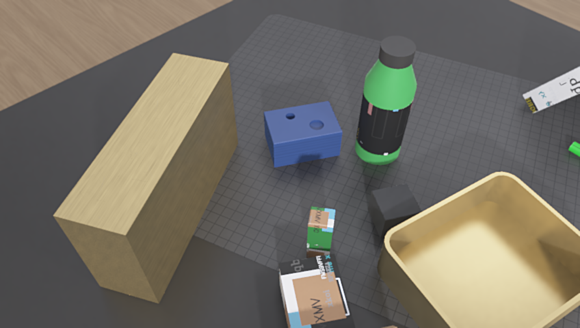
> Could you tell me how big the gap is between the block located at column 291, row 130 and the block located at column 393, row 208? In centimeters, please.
about 7 cm
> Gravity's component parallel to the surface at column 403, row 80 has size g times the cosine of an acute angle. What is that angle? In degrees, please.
about 22°
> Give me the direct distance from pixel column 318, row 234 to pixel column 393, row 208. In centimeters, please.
about 8 cm
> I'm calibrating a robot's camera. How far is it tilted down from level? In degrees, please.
about 50°
